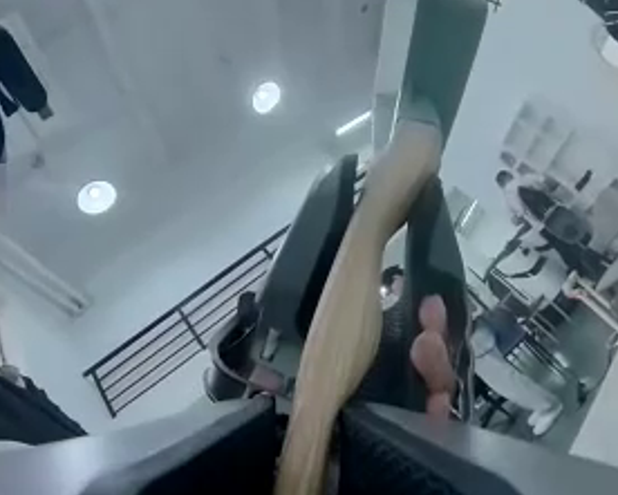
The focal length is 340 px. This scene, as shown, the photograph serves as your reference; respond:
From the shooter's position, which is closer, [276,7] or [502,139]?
[502,139]

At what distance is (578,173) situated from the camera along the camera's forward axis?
333.5 centimetres

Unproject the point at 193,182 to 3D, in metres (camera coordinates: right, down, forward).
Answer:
(-1.988, -1.113, 5.577)

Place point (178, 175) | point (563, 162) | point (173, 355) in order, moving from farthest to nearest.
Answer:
point (178, 175) > point (173, 355) > point (563, 162)

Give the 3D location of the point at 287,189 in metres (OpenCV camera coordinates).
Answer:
(-0.357, -0.980, 5.611)

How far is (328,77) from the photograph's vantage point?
6123 millimetres

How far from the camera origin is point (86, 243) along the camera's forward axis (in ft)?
15.995

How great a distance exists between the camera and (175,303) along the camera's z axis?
456.3 cm

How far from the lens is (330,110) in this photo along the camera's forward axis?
21.828 feet

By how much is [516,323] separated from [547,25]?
316.0 cm

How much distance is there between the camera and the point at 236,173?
595.0 cm

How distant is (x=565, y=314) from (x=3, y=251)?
6.522 meters

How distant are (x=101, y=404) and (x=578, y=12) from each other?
7.053 m

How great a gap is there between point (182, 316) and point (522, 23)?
5.564 metres

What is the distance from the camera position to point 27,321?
14.216ft

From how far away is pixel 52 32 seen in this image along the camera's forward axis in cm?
306.1

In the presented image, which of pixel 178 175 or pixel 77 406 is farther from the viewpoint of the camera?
pixel 178 175

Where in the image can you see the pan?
(426, 50)

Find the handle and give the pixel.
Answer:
[334, 330]
